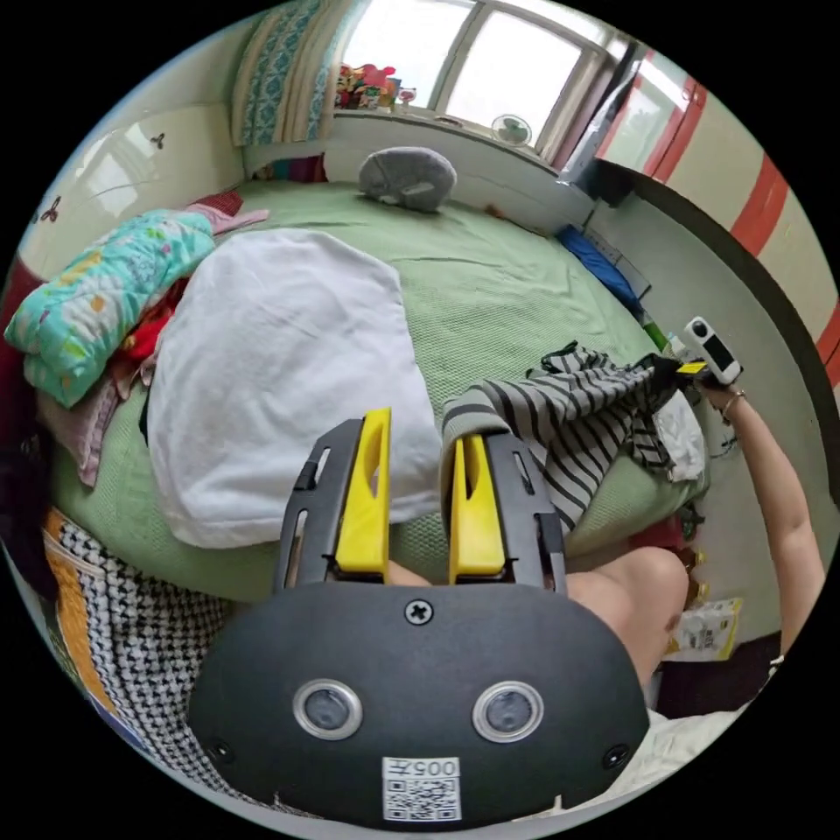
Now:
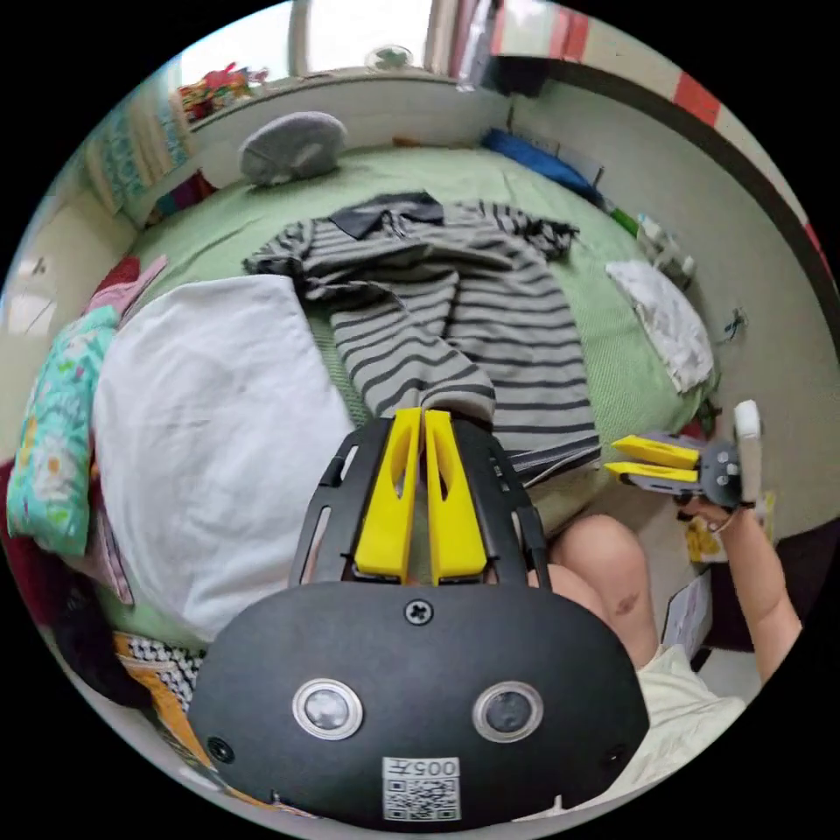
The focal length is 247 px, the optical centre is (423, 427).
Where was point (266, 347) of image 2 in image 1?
[374, 314]
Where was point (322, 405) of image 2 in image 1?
[408, 371]
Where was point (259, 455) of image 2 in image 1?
[352, 382]
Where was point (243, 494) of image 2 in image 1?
[325, 405]
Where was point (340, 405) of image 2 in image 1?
[422, 379]
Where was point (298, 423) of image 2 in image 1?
[390, 376]
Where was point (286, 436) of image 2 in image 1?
[379, 379]
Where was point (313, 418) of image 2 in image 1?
[402, 378]
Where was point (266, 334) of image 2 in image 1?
[376, 306]
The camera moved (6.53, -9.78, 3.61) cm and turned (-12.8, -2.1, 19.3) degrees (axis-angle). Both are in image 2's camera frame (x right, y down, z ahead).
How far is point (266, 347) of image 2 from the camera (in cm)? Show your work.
Same point in image 1: (374, 314)
Lens distortion: too large to triangulate
Depth by eye ≈ 24.0 cm
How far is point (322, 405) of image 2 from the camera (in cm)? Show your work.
Same point in image 1: (408, 371)
Lens distortion: small
With the camera's turn undone = (408, 371) rotated by (12.8, 2.1, -19.3) degrees = (387, 318)
Shift in y = 318 - 405 = -87 px
Pixels from centre = 318 - 427 = -109 px
Depth = (focal length * move down - pixels from centre * move ahead) / shift = (247 * (-9.78) - (-109) * 3.61) / (-87) = (-2415.66 - (-393.49)) / (-87) = -2022.17 / (-87) = 23.2 cm
